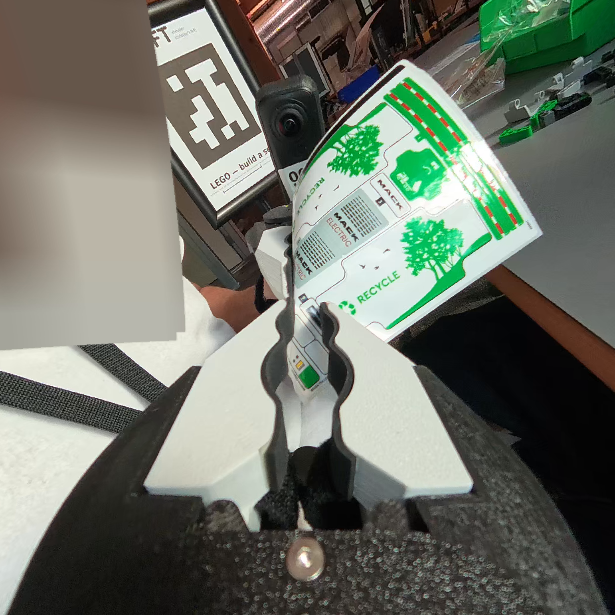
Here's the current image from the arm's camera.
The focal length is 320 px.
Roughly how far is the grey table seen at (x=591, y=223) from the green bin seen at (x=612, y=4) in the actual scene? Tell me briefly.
Around 38.1 cm, point to point.

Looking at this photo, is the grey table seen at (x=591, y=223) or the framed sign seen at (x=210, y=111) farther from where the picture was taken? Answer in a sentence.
The framed sign is further away.

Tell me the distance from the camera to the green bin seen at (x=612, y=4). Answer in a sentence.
I'd say 38.1 cm.

